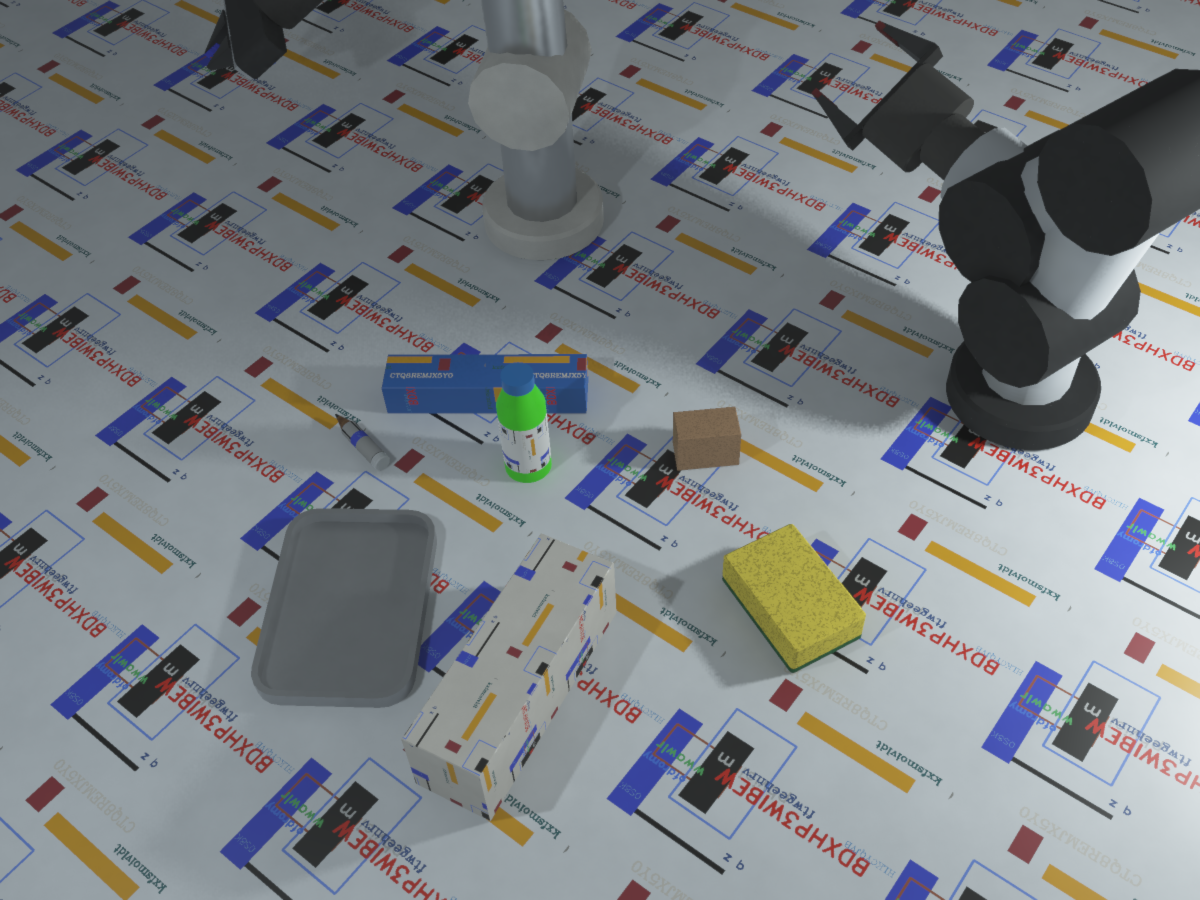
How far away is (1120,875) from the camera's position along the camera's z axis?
973 millimetres

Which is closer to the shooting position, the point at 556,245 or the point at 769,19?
the point at 556,245

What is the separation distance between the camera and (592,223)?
1.436 metres

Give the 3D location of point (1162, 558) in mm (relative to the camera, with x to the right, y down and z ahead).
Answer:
(507, 98, 1156)

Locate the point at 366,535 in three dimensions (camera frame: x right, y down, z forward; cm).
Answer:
(-21.9, 8.0, 120.2)

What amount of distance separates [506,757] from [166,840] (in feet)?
0.922

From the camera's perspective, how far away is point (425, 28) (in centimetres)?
175.5

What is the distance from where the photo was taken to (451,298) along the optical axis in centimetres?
140.9

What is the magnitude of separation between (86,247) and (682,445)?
0.762 m

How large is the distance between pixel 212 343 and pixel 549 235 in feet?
1.255

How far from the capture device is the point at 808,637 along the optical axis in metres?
1.074

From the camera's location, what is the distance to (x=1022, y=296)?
44.22 inches

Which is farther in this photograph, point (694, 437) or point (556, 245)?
point (556, 245)

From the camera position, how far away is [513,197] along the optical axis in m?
1.422

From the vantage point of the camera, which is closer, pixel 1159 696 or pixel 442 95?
pixel 1159 696

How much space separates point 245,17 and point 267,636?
66.7 centimetres

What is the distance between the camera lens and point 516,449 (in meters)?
1.201
